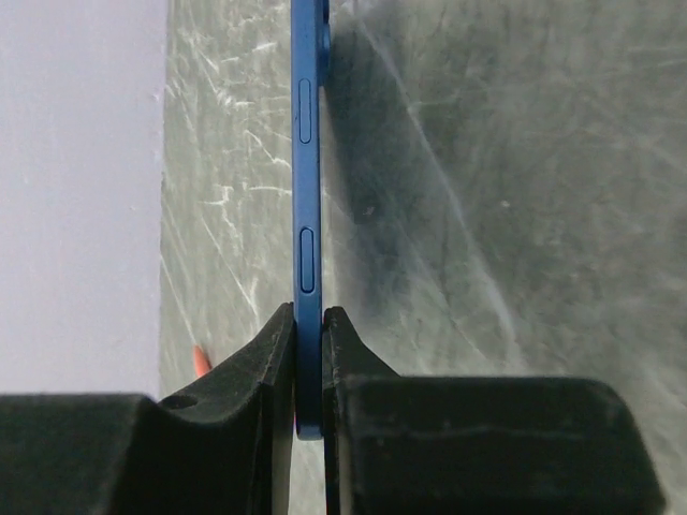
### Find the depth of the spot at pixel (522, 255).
Looking through the camera, the spot at pixel (522, 255) is about 0.131 m away.

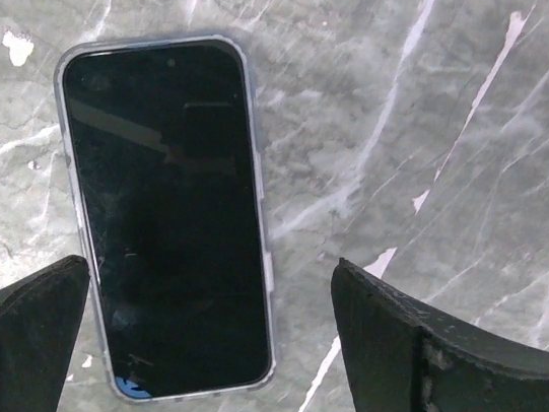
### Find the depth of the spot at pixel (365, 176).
Looking through the camera, the spot at pixel (365, 176) is about 0.197 m away.

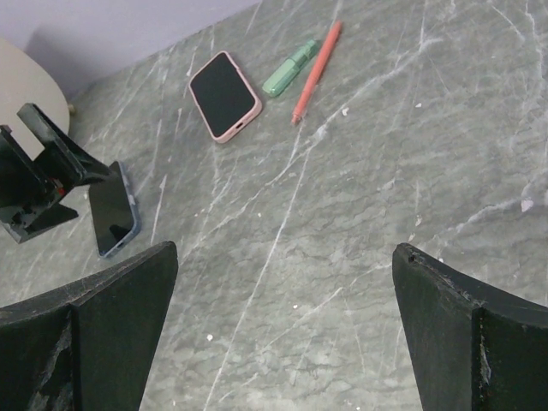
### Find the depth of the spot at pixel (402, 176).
Looking through the camera, the spot at pixel (402, 176) is about 0.323 m away.

